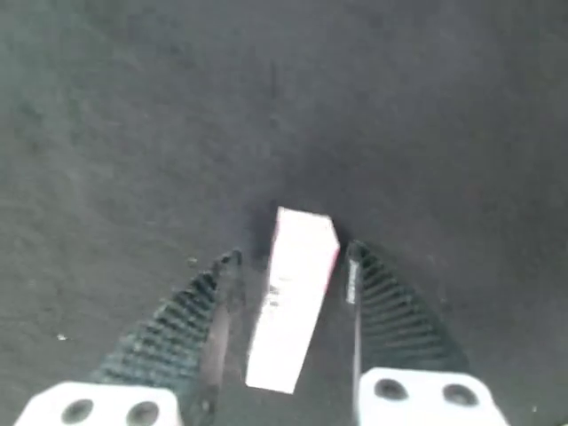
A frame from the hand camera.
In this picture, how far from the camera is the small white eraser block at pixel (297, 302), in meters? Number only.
0.12

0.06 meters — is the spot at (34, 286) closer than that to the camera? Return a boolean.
false

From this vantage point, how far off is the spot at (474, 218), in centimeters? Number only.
12

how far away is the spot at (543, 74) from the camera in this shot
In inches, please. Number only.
4

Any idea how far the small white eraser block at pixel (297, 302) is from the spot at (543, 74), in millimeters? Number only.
89

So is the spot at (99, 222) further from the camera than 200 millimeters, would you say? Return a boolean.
false

